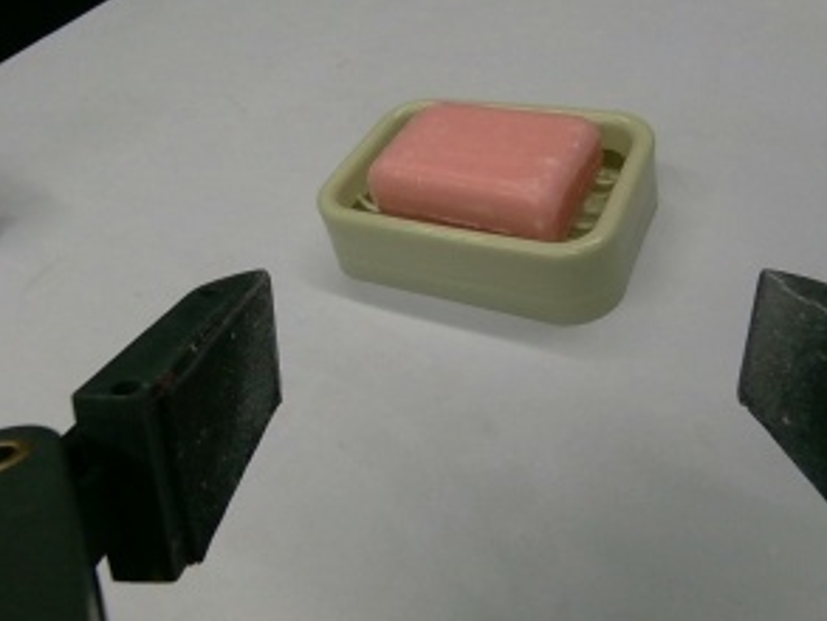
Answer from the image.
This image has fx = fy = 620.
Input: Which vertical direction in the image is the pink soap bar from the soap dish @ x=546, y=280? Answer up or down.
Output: up
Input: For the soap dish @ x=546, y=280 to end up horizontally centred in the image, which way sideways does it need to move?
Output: left
